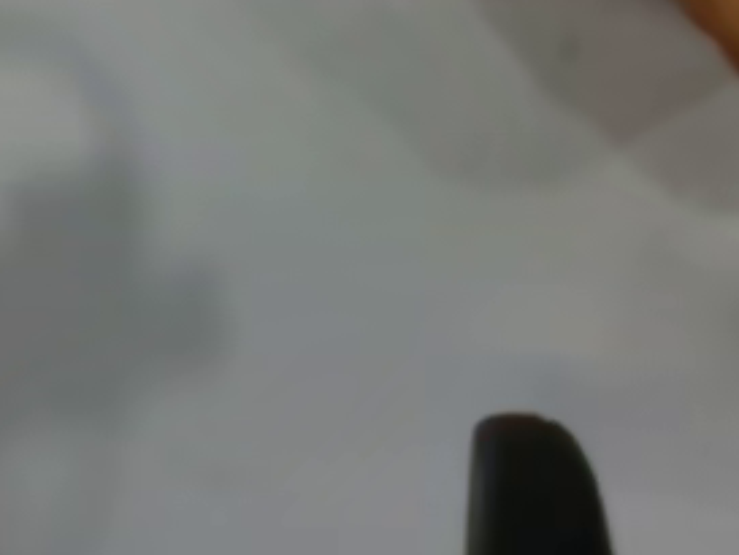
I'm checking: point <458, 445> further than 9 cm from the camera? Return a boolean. true
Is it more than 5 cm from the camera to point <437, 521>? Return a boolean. true
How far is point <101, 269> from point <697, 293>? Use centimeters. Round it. about 15 cm
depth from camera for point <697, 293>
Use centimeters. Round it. about 43 cm
